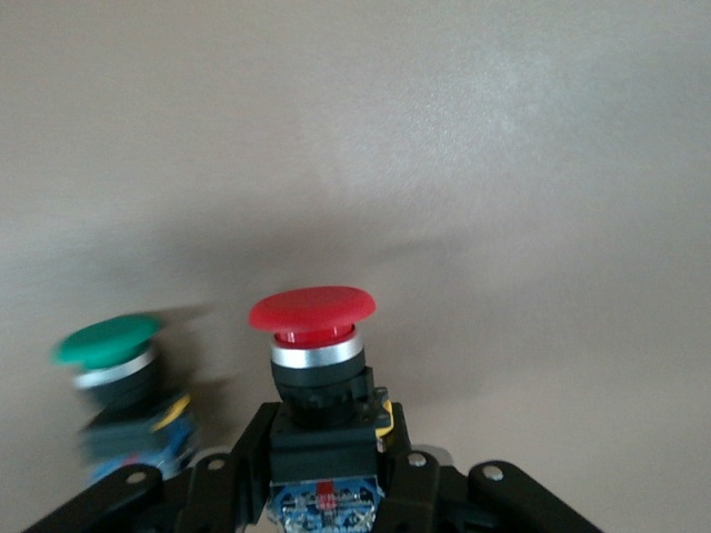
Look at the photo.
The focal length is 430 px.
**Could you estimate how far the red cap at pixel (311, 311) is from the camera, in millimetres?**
Estimated at 131 millimetres.

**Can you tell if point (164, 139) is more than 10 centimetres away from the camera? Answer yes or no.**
Yes.

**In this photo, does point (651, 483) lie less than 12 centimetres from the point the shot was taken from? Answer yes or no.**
No.

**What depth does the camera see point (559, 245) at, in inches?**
Estimated at 7.9 inches.

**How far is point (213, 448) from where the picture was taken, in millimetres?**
I'd estimate 219 millimetres.

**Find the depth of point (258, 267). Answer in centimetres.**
The depth is 20.2 centimetres.

